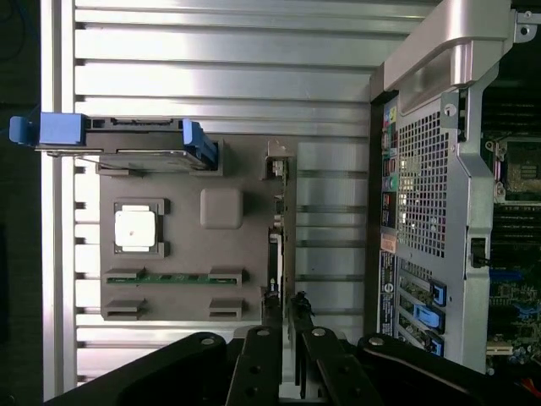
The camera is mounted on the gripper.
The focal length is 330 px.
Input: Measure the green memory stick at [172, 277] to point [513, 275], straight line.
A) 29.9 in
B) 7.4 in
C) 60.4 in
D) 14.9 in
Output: D)
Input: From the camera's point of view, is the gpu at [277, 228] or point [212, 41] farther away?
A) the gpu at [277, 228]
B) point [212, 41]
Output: B)
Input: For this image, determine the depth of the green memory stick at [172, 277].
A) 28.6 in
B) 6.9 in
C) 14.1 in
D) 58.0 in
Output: C)
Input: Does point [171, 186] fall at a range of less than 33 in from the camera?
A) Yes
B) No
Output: A)
